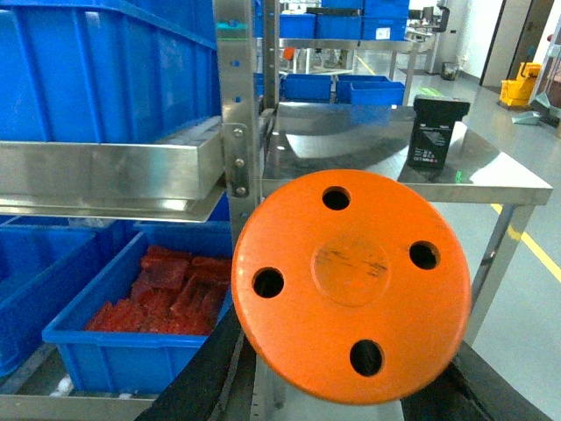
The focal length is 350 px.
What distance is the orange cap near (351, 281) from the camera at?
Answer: Approximately 6.5 centimetres
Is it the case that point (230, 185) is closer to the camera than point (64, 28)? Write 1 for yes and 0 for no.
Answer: 0
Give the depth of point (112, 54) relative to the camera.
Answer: Approximately 39.2 centimetres
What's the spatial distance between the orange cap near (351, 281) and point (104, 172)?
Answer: Approximately 43.8 centimetres
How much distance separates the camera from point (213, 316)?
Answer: Approximately 88.0 centimetres
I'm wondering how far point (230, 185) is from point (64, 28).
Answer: Approximately 29.6 centimetres
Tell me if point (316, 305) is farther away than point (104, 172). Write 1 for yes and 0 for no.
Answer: 0
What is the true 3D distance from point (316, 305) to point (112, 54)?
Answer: Approximately 43.3 centimetres
